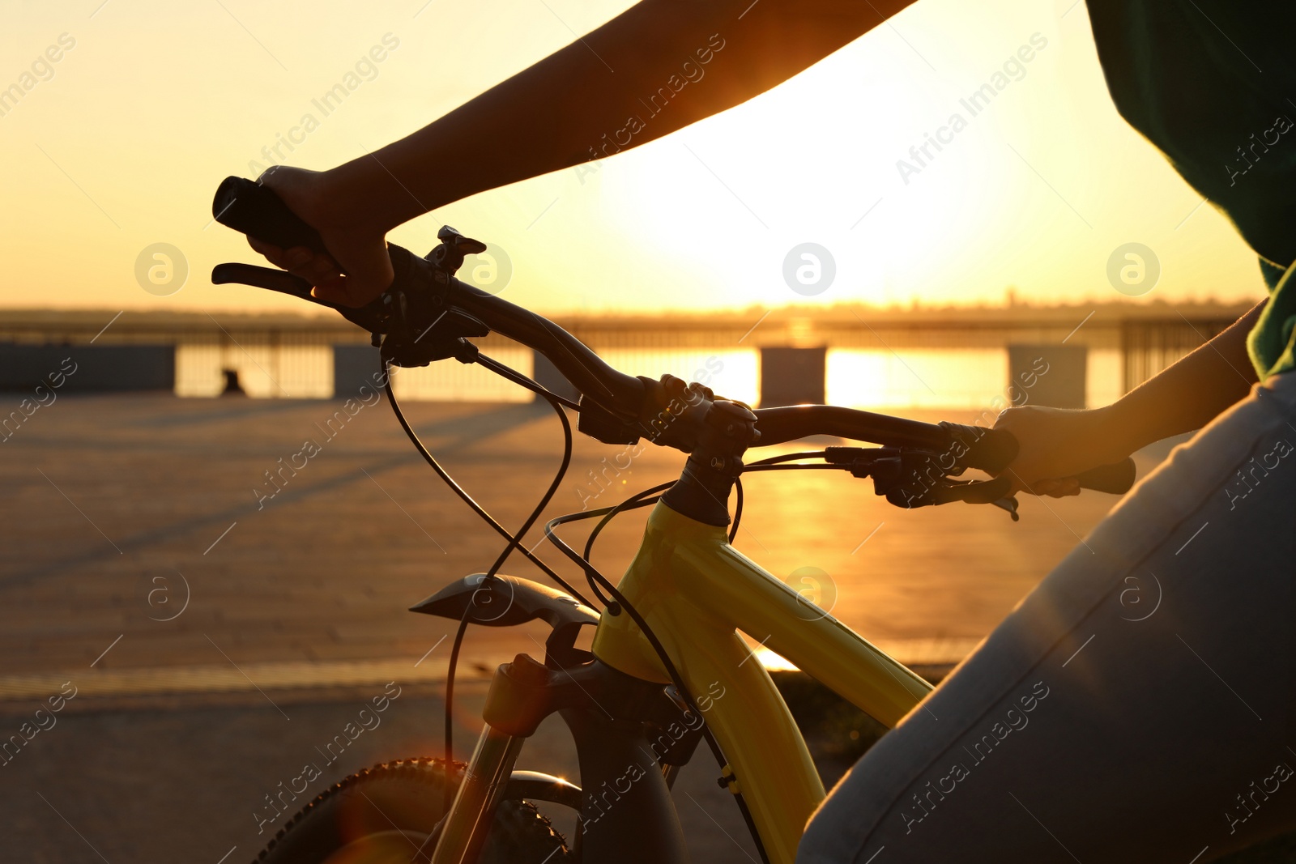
Please, the length of the bicycle handlebar at (569, 352)? No need to be exact. Use a full sentence. A ruler laid along the bicycle handlebar at (569, 352) would read about 59 centimetres.
Estimate the distance that separates the brake lever at (300, 291) and the bicycle handlebar at (569, 352). No need to be exact. Use a full sentence. The estimated distance from the bicycle handlebar at (569, 352) to the brake lever at (300, 291) is 17 centimetres.
the depth at the bicycle handlebar at (569, 352)? No need to be exact. Use a full sentence. The z-distance from the camera to the bicycle handlebar at (569, 352) is 107 centimetres.
Please, the length of the black handlebar grip at (1006, 451)? No need to be exact. Use a full sentence. The estimate for the length of the black handlebar grip at (1006, 451) is 13 centimetres.
